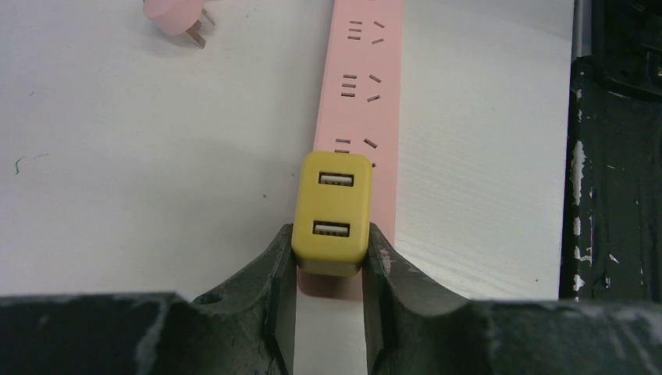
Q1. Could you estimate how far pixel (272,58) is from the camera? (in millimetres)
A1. Looking through the camera, pixel (272,58) is about 228 millimetres away.

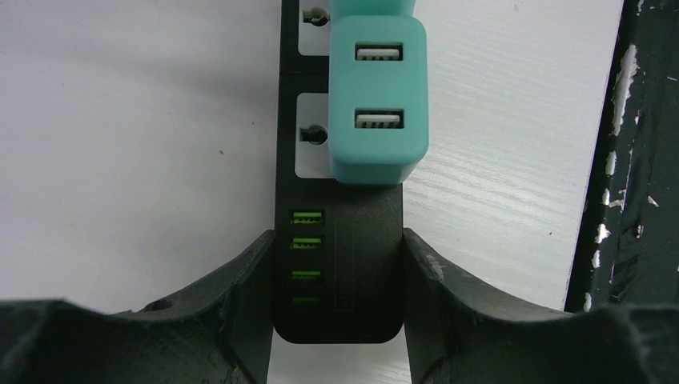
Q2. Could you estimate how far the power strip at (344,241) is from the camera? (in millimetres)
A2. Looking through the camera, the power strip at (344,241) is about 128 millimetres away.

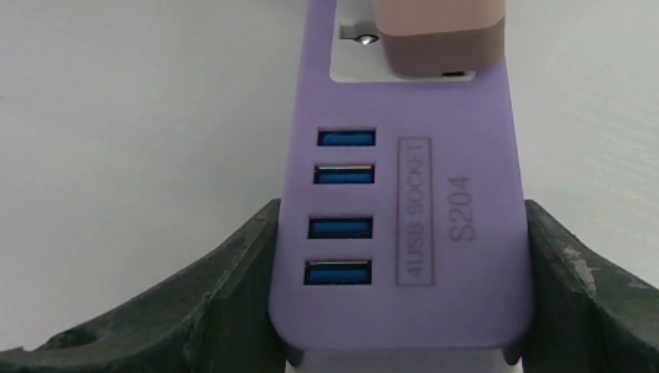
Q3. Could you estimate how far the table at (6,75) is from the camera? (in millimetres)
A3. Looking through the camera, the table at (6,75) is about 251 millimetres away.

